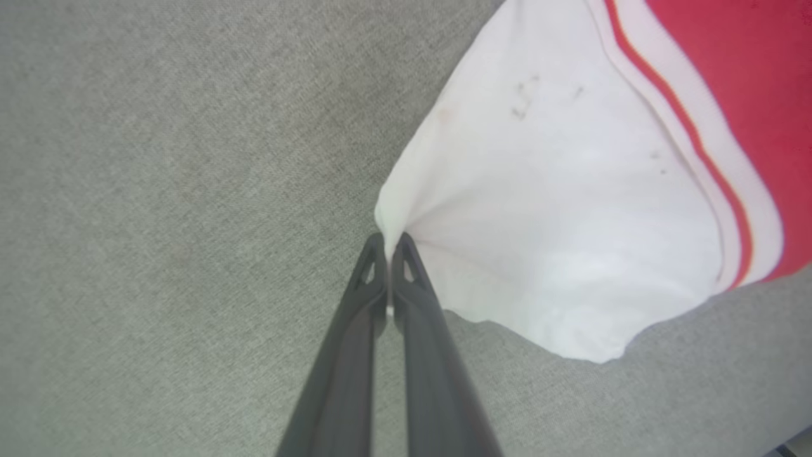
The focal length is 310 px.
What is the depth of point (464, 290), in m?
0.124
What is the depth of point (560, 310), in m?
0.123
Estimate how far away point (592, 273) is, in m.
0.118
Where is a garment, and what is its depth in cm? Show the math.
Position in the image: (556, 197)
Opposite edges: (470, 48), (646, 326)
Apparent size = sqrt((646 - 470)**2 + (326 - 48)**2) = 329 px
Real size ~ 13.1 cm
Depth = focal length * real size / apparent size = 310 * 13.1 / 329 = 12.3 cm
